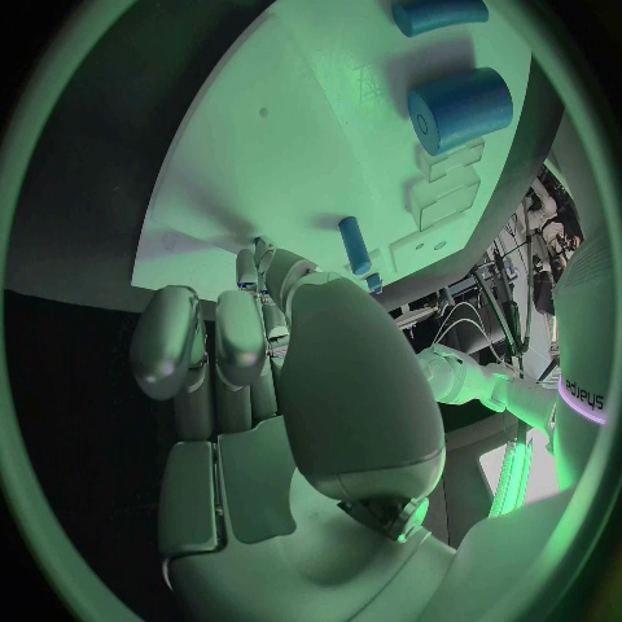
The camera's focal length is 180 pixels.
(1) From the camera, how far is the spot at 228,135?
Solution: 0.068 m.
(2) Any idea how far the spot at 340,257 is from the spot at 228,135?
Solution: 0.166 m.
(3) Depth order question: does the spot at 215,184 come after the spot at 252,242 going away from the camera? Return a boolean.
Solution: False
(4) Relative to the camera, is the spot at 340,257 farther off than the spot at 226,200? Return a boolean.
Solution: True
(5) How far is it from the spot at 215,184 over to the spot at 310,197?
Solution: 0.068 m.
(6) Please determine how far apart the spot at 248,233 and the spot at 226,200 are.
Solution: 0.036 m.
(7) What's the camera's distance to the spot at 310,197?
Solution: 0.121 m.
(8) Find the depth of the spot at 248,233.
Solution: 0.137 m.
